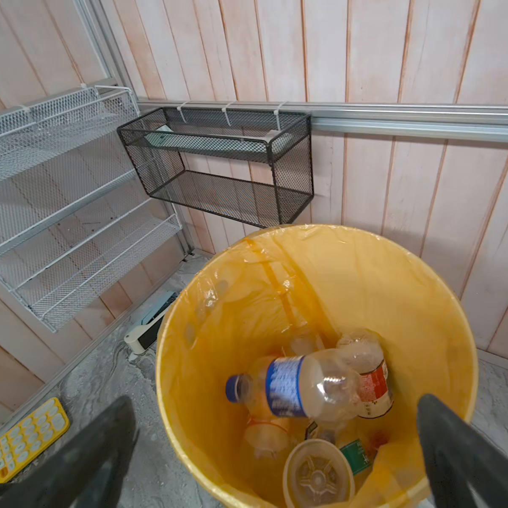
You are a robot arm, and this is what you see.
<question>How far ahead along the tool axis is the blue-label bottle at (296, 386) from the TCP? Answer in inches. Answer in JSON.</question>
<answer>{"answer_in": 5.4}</answer>
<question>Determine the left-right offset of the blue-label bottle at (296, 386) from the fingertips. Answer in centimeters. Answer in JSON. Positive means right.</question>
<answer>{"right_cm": 2.5}</answer>
